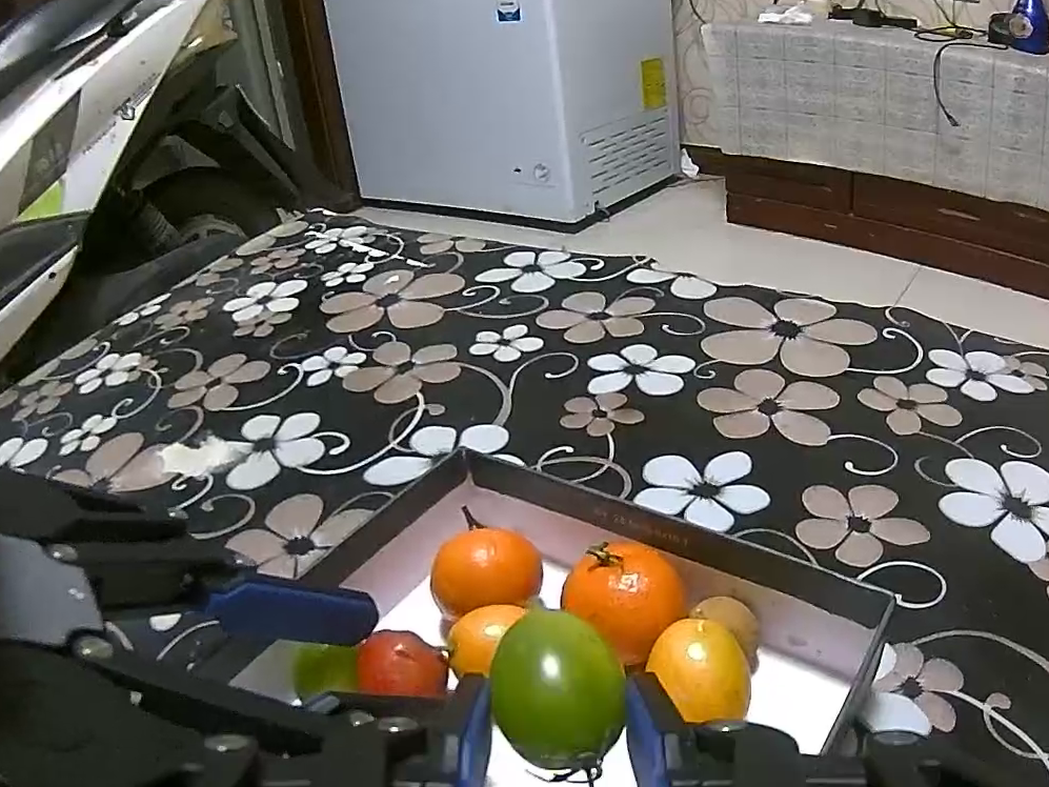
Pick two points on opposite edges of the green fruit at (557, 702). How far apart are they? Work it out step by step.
True size ~ 3.1 cm
Opposite edges: (557, 610), (557, 770)
Apparent size = 770 - 610 = 160 px
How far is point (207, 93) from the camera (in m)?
1.096
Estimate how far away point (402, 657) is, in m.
0.239
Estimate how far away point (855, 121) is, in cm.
145.2
